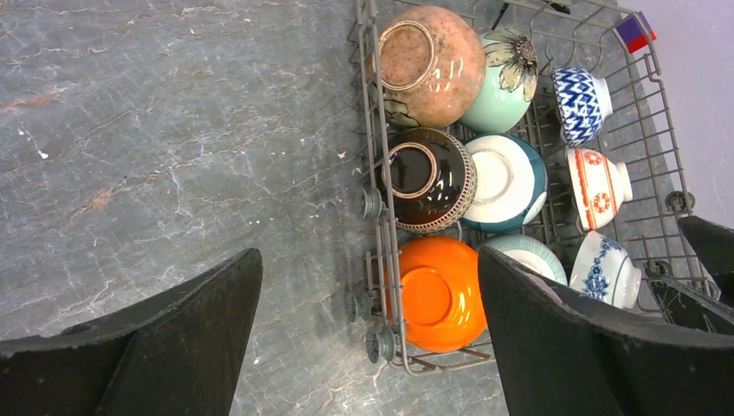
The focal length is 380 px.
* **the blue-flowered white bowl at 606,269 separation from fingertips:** 39.0 centimetres
